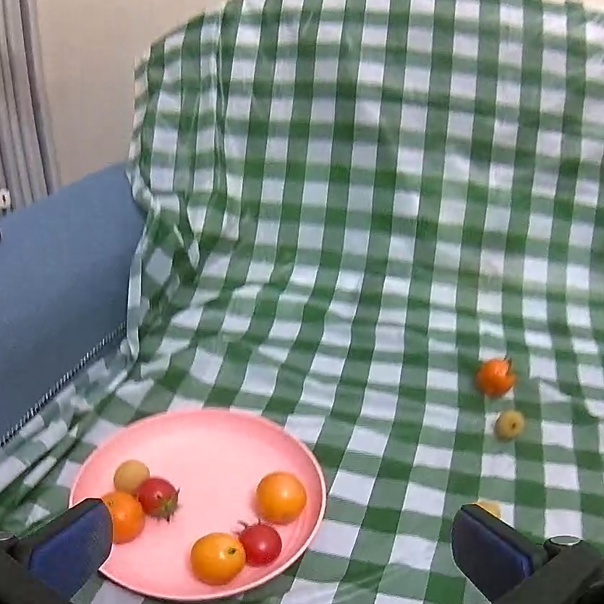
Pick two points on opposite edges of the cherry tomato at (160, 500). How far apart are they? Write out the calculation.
Actual size: about 3.2 cm
Opposite edges: (142, 482), (173, 513)
Apparent size = sqrt((173 - 142)^2 + (513 - 482)^2) = 44 px
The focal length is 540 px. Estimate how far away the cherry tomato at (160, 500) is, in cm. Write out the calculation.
Distance = focal length * actual size / apparent size = 540 * 3.2 / 44 = 39.3 cm
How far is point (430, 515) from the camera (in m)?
0.406
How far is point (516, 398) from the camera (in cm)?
51.3
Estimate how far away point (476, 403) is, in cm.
51.2
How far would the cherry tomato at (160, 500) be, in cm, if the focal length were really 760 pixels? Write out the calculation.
Distance = focal length * actual size / apparent size = 760 * 3.2 / 44 = 55.3 cm
